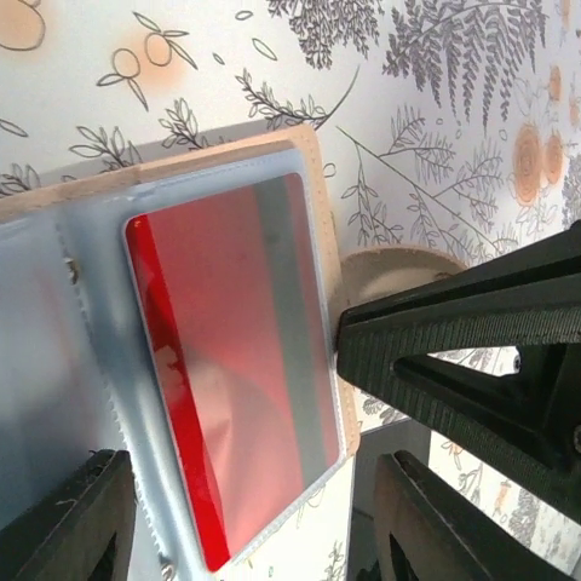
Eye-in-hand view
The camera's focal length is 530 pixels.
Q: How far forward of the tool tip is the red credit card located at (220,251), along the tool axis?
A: Around 39 mm forward.
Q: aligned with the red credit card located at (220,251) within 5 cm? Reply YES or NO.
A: YES.
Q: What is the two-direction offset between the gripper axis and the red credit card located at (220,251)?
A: You'd move 8 mm left and 29 mm up.
